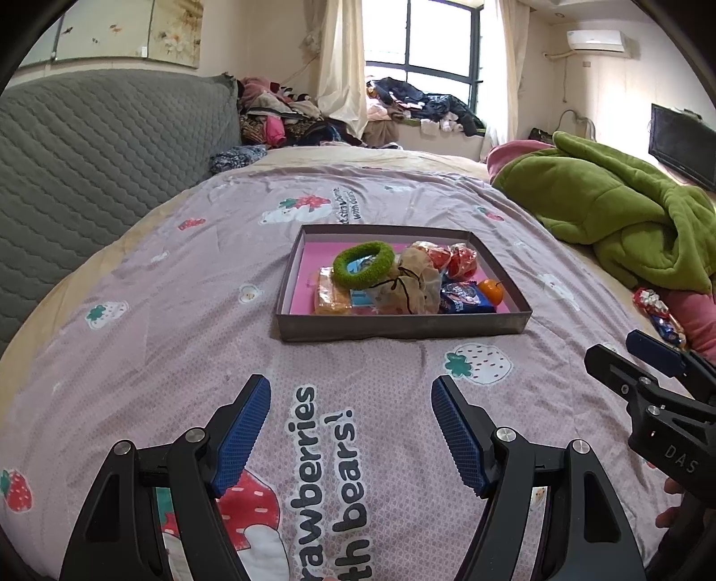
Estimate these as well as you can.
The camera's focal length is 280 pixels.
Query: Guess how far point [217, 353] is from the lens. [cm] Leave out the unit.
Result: 25.5
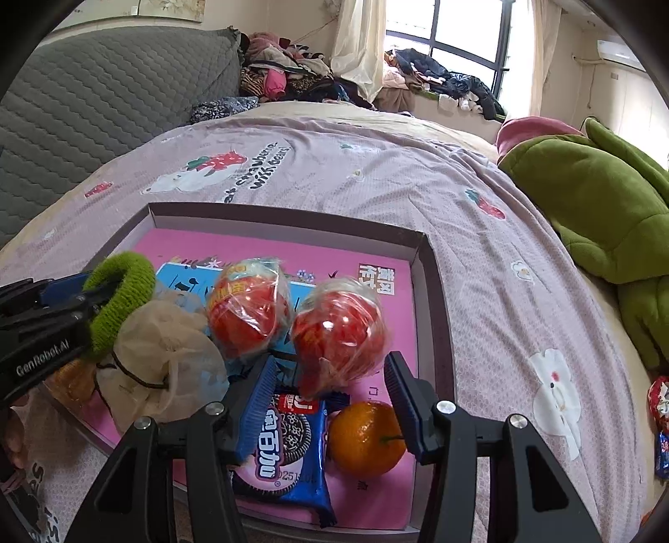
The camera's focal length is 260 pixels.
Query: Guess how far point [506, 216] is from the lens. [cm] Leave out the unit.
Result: 32.3
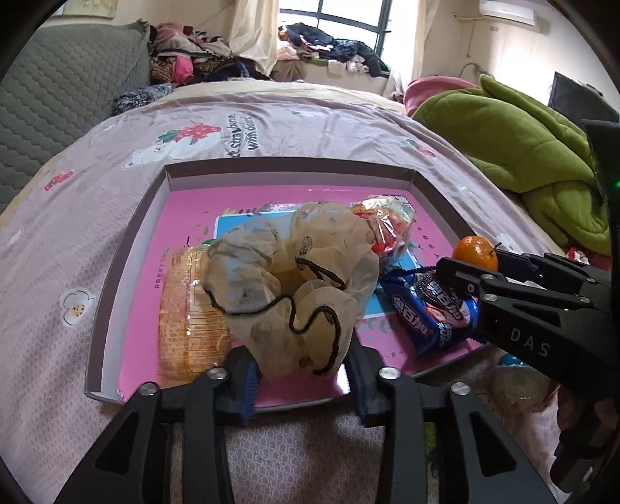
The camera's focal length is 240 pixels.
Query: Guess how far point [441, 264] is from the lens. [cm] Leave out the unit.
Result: 14.5
